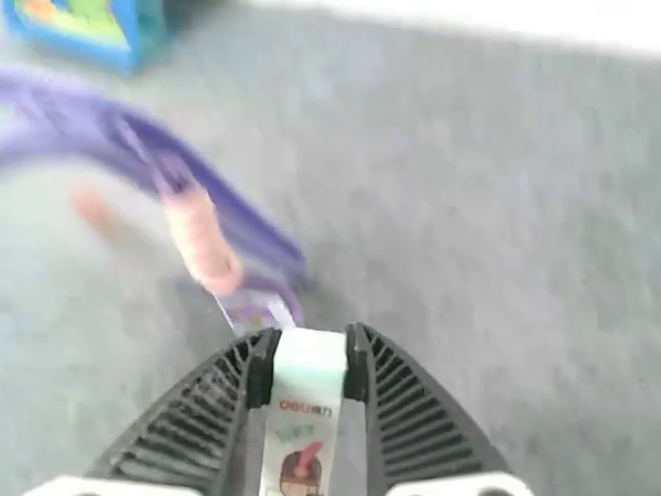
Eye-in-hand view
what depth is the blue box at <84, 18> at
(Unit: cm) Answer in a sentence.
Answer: From the viewpoint of this photo, the blue box at <84, 18> is 49.5 centimetres away.
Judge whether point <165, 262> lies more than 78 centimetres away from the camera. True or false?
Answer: false
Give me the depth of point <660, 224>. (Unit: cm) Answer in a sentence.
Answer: From the lens, point <660, 224> is about 31.0 centimetres away.
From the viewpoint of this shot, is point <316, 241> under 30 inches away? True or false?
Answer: true
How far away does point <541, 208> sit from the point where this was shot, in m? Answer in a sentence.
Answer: From the viewpoint of this photo, point <541, 208> is 0.332 metres away.
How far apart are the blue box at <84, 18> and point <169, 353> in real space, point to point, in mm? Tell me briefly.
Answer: Straight-line distance, the blue box at <84, 18> to point <169, 353>: 369 millimetres.
